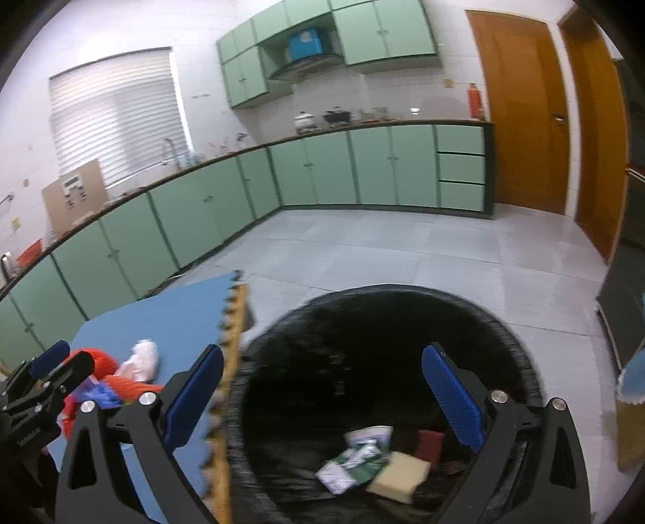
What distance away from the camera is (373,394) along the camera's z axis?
0.364 metres

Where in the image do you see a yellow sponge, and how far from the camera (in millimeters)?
(399, 475), 280 millimeters

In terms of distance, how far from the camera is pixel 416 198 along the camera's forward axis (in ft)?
6.022

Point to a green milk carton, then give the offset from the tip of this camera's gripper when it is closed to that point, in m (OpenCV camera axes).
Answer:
(350, 467), offset (0.043, 0.272, 0.174)

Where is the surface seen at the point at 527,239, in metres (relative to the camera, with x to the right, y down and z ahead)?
(1.404, -0.238, 1.257)

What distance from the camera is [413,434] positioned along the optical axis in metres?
0.344

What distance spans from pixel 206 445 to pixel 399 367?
0.285 m

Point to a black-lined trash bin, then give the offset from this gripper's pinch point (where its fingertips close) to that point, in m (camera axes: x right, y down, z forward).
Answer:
(403, 349), offset (0.115, 0.073, 0.206)

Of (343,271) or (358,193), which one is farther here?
(358,193)

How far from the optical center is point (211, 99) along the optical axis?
6.659 feet

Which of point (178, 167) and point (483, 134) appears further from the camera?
point (178, 167)

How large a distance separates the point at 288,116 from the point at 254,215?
1.320 meters

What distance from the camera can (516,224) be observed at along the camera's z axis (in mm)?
1448

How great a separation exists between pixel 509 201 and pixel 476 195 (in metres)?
0.679

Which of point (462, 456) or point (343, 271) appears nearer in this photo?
point (462, 456)

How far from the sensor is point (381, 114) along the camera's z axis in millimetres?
1669

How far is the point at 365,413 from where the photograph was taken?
37.1 centimetres

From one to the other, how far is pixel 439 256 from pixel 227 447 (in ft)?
4.540

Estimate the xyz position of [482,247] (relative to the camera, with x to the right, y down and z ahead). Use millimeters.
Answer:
(982, -166, 1294)

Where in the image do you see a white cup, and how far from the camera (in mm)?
(369, 435), 357 mm

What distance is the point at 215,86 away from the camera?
2.013 m
